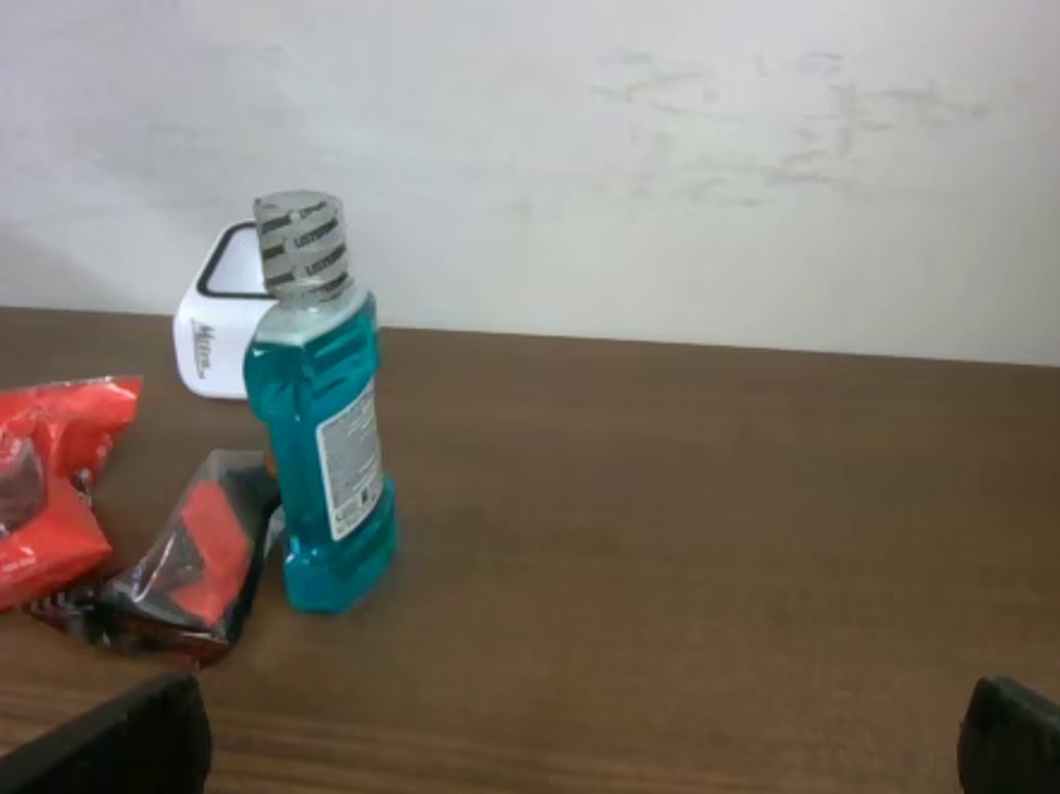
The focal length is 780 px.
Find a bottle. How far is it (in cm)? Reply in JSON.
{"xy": [312, 356], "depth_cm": 28.7}
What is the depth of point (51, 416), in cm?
39.1
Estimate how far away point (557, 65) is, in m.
0.535
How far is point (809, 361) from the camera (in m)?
0.610
